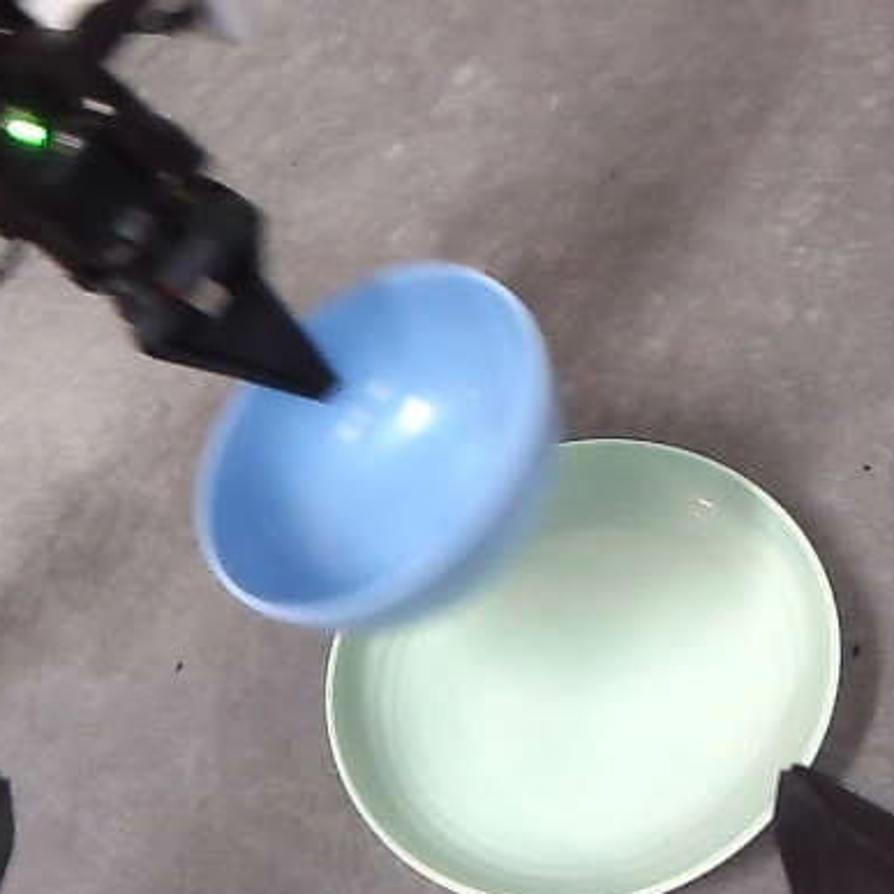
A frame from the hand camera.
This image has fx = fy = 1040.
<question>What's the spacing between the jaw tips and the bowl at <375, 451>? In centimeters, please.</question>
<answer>30.1</answer>
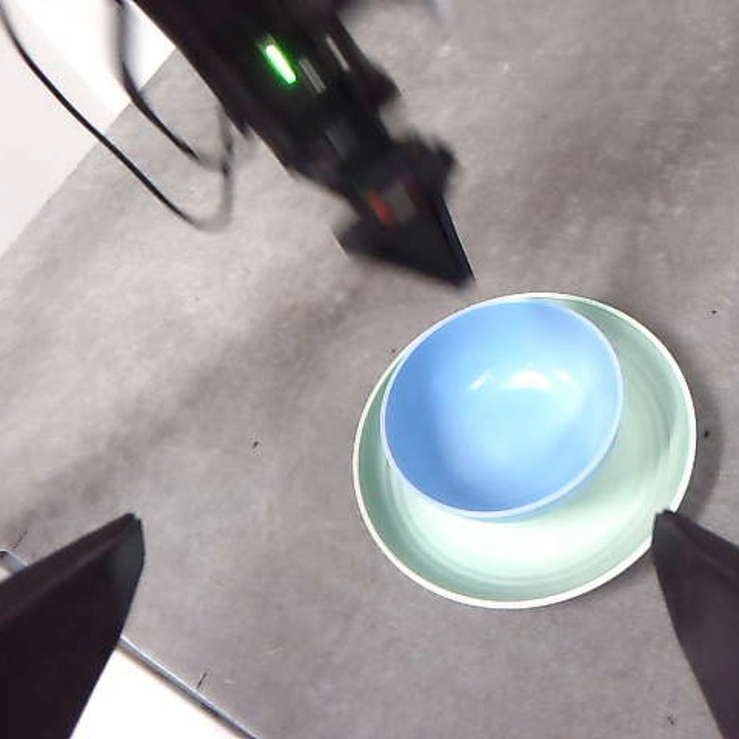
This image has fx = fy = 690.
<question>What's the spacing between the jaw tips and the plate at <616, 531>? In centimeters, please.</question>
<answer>27.5</answer>
